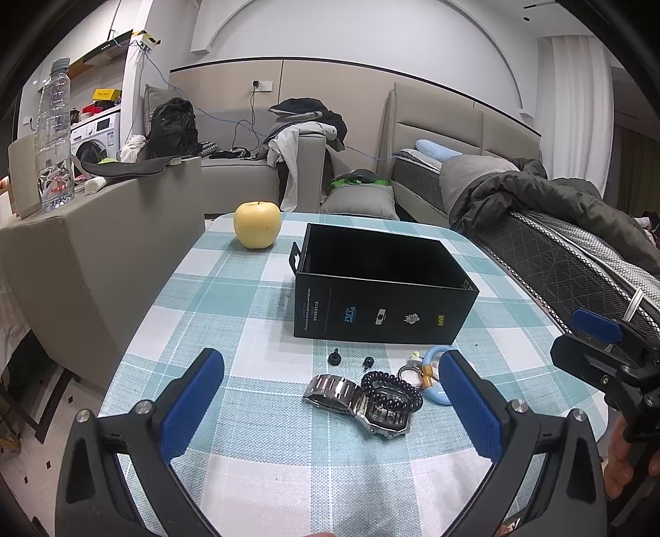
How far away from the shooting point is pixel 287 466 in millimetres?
136

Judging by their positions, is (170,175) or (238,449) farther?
(170,175)

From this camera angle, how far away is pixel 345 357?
0.748 feet

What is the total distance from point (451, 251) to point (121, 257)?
57.0cm

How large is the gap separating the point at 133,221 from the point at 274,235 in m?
0.21

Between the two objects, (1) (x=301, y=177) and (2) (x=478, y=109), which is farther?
(2) (x=478, y=109)

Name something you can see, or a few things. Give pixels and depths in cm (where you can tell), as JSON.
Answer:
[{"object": "open black box", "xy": [383, 289], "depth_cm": 21.4}, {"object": "checked table", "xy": [231, 298], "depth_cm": 28.0}, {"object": "black coil band", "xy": [392, 390]}, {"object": "silver watch", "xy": [354, 402], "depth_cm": 17.0}, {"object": "yellow apple", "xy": [257, 224], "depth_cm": 34.8}]

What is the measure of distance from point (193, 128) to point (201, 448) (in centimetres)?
173.6

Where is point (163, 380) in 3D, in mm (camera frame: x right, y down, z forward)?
(-143, 85, 173)

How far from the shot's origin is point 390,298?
219 mm

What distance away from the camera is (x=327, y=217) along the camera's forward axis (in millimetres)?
547

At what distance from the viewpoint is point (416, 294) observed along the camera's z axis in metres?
0.22

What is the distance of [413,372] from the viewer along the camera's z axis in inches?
8.60

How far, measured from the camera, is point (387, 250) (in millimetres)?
320

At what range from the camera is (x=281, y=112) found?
1.22 meters

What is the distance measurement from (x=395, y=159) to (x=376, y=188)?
38.0cm

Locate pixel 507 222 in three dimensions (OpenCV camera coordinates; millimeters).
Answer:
(597, -200, 680)

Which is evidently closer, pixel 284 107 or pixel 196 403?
pixel 196 403
